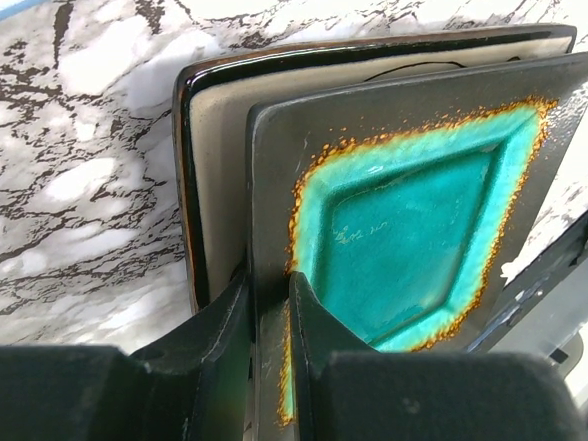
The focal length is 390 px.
How far is the surface at 345,213 from where the picture was taken?
1: 15.6 centimeters
2: 27.1 centimeters
1
Compared with the surface at 469,223, is the surface at 492,19 farther from the camera?
1: No
2: Yes
1
Taking depth into account, what's the distance between the surface at 469,223 and the surface at 579,239?
1: 107.3 centimeters
2: 38.4 centimeters
3: 64.2 centimeters
2
Please report the distance between the lens and the surface at 324,91.
1: 4.5 centimeters
2: 11.9 centimeters
3: 2.7 centimeters
4: 7.3 centimeters
2
farther from camera: the surface at 238,337 or the surface at 579,239?
1: the surface at 238,337
2: the surface at 579,239
2
At what distance from the camera does the surface at 530,166 appear?
1: 21.5 centimeters
2: 34.5 centimeters
3: 8.3 centimeters
4: 13.4 centimeters
1
Now find how far the surface at 530,166 is from the surface at 238,337.
1: 19.6 centimeters
2: 57.3 centimeters
3: 33.5 centimeters
4: 11.4 centimeters
1
